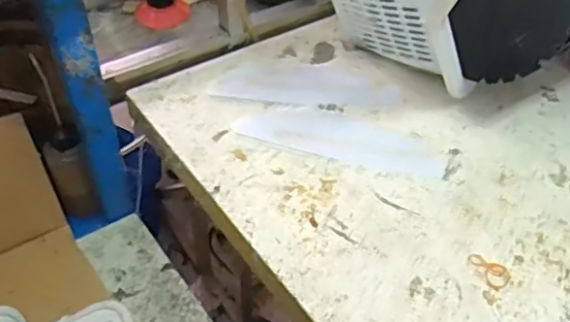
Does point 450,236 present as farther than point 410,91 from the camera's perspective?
No

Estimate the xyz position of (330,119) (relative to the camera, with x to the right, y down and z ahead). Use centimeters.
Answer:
(5.0, -4.5, 63.7)

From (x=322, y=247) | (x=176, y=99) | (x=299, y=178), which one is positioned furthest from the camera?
(x=176, y=99)

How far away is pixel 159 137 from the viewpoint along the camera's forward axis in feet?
2.02

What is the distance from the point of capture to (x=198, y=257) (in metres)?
1.36

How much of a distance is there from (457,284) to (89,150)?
0.36m

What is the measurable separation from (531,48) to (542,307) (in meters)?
0.26

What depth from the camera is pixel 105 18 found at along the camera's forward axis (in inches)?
31.28

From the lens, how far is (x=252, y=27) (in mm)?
725

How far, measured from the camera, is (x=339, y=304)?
477mm

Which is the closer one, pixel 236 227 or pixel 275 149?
pixel 236 227

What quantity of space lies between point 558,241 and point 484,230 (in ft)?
0.23

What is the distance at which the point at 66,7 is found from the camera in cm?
45.7

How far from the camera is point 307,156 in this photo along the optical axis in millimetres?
598

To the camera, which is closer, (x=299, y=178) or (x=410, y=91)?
(x=299, y=178)

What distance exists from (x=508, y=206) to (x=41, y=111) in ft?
1.54

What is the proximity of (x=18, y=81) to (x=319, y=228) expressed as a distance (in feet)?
1.05

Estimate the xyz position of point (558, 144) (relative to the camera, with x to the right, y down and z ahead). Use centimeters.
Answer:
(29.9, -1.8, 62.8)

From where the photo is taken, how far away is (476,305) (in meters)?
0.48

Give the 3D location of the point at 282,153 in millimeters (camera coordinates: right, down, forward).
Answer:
(-3, -7, 602)

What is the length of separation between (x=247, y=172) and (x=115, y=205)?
0.504ft

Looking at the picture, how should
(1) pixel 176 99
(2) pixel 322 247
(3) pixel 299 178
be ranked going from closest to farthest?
(2) pixel 322 247 < (3) pixel 299 178 < (1) pixel 176 99

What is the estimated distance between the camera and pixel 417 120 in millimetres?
639
